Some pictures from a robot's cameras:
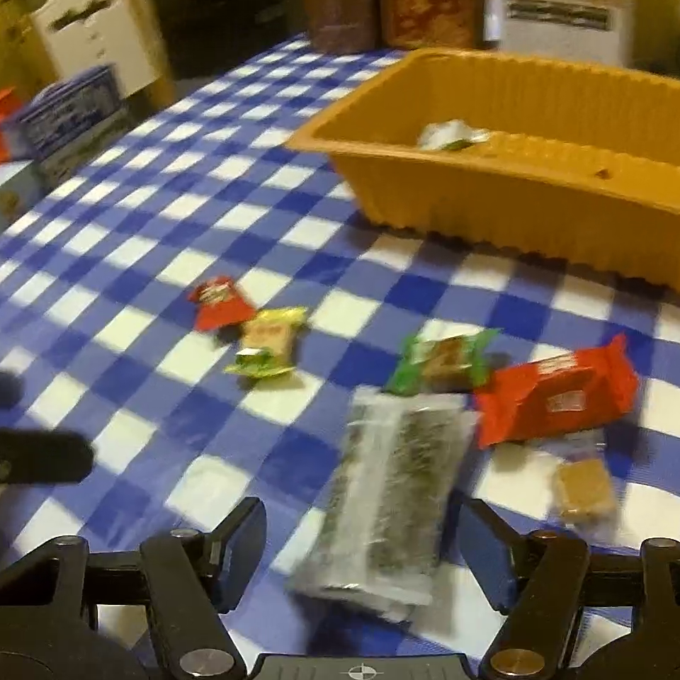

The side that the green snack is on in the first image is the right.
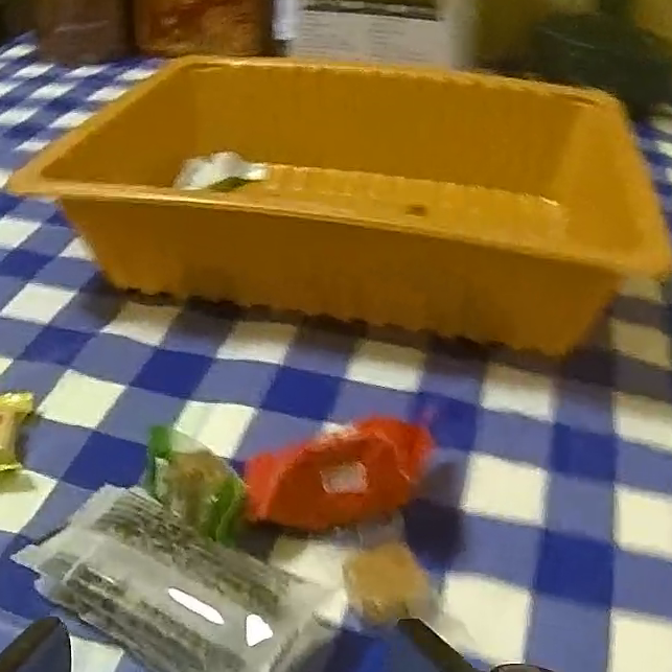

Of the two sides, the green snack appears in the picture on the left.
